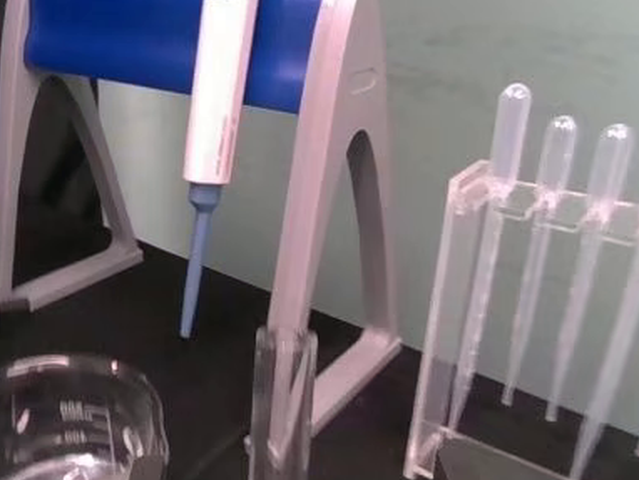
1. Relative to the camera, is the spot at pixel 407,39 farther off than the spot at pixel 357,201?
yes
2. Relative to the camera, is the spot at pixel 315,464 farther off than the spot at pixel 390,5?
no
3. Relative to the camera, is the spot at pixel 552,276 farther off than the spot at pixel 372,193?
yes
